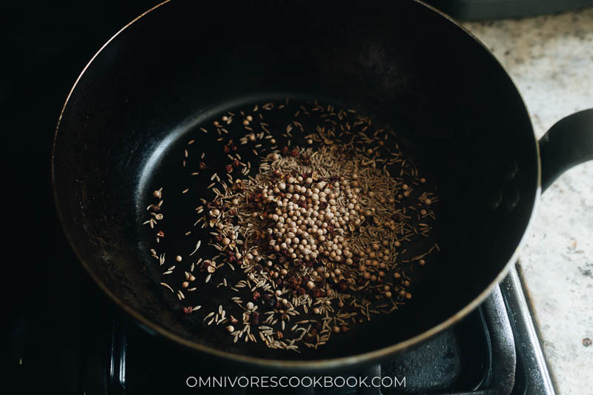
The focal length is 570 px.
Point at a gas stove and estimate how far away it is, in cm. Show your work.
Location: (159, 366)
Edge pixels: (15, 344), (545, 362)
Span in the image = sqrt((545 - 15)^2 + (362 - 344)^2) = 530 px
True span ≈ 32.0 cm
Distance = focal length * true span / span in the image = 570 * 32.0 / 530 = 34.4 cm
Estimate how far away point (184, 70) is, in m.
0.438
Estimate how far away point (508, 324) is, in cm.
34.6
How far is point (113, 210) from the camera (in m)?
0.399
